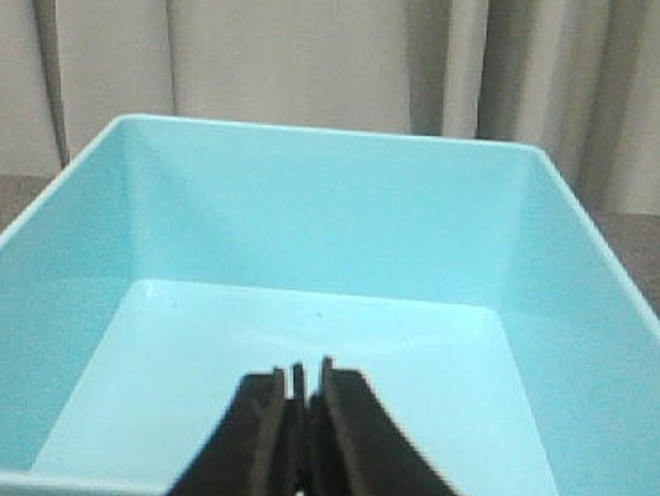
depth of pixel (169, 210)
Give it in mm. Leave out the unit. -> 515
Say the depth of pixel (43, 212). Give it in mm. Leave out the unit. -> 367
Pixel (6, 307) and pixel (161, 262): how much farther off is the second one, in mm? Leave out the unit. -> 199
Determine whether pixel (285, 24) is positioned farther from the camera than pixel (138, 376). Yes or no? -> yes
Estimate the true distance between pixel (285, 24) and pixel (6, 307). Give it in mm. Leave out the unit. -> 391
